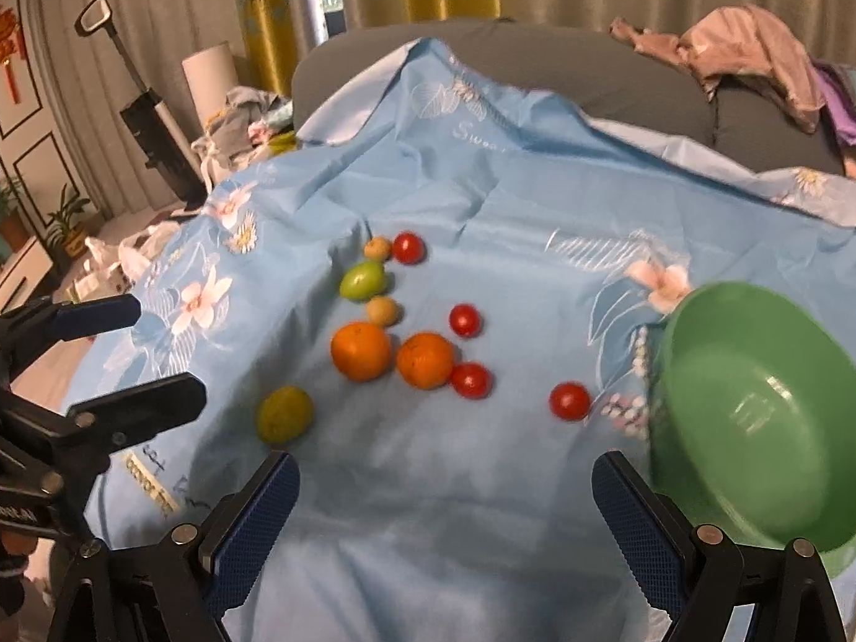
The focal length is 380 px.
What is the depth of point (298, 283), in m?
0.342
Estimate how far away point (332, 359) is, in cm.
27.9
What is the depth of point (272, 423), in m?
0.241
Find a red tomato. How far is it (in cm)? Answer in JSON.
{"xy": [570, 399], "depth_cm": 24.6}
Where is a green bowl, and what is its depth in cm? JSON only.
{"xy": [766, 446], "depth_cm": 21.8}
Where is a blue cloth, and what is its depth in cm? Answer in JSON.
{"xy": [446, 575], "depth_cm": 18.7}
